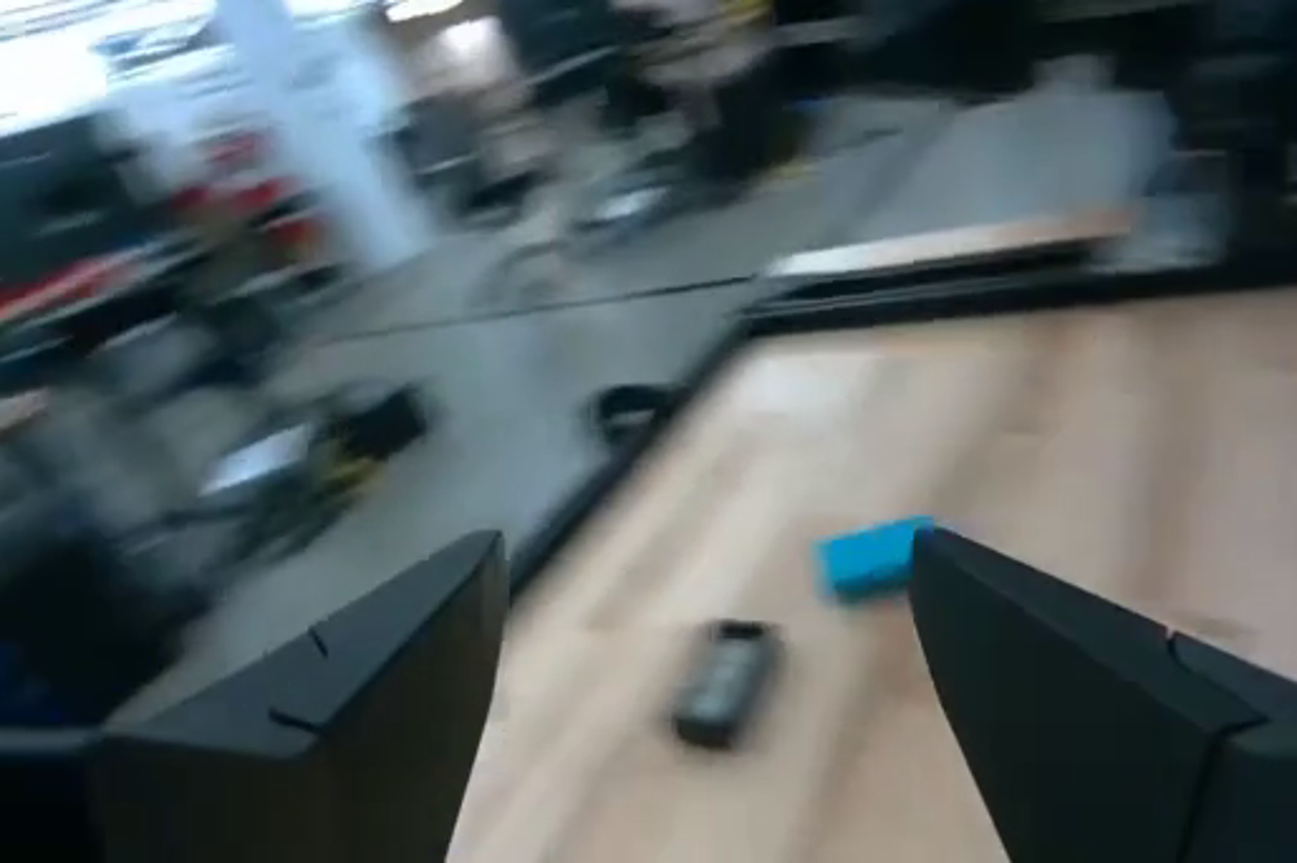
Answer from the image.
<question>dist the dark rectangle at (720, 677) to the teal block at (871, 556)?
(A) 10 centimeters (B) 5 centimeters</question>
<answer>A</answer>
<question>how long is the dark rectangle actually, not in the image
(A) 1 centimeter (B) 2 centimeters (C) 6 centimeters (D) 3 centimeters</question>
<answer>C</answer>
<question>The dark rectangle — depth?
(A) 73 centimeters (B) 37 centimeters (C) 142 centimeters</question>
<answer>B</answer>
